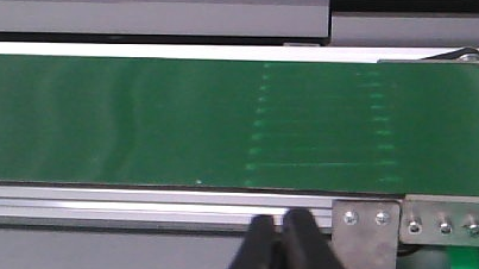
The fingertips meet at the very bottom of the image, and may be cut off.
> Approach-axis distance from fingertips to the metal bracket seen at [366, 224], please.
approx. 15.9 cm
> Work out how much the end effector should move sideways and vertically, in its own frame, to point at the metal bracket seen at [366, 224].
right 4.2 cm and down 9.4 cm
